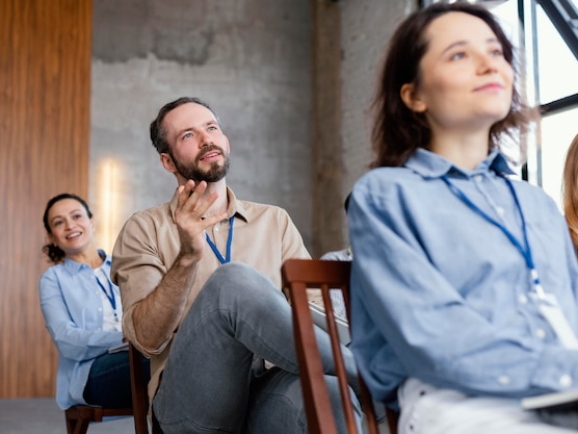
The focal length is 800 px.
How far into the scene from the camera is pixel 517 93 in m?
1.49

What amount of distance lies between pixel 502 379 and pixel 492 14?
0.67 m

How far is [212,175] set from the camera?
2144 millimetres

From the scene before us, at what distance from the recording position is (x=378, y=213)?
47.6 inches

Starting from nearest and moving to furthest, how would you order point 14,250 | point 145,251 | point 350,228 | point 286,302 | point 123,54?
point 350,228 → point 286,302 → point 145,251 → point 14,250 → point 123,54

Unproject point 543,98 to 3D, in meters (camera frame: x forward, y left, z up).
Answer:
(5.26, -1.67, 0.78)

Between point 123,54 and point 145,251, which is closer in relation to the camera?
point 145,251

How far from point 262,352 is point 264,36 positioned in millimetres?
6698

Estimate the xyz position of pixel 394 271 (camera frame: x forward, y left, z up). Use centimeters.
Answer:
(114, -15, -8)

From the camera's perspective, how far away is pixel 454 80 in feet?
4.13

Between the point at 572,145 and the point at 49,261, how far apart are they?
7.90 feet

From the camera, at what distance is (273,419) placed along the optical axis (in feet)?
5.81

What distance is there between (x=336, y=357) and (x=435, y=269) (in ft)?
0.82

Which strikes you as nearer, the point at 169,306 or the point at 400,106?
the point at 400,106

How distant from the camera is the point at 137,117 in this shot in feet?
24.2

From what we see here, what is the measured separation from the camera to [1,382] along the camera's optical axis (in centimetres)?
612

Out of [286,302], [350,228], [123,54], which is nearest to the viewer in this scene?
[350,228]

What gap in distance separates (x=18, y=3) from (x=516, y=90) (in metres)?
5.92

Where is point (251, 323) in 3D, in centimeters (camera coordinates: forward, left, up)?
(159, 8, -21)

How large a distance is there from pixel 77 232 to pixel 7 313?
293 centimetres

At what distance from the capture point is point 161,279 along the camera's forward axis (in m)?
1.97

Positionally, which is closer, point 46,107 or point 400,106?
point 400,106

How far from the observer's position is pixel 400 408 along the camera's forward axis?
121 cm
